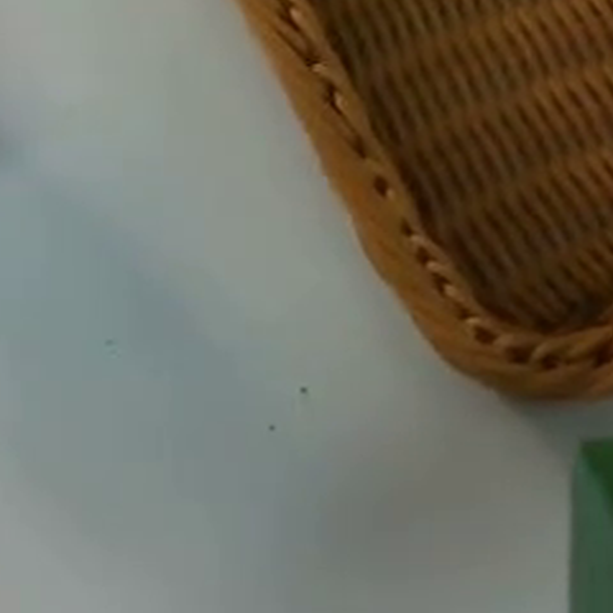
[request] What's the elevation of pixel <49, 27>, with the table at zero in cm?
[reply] 0.0
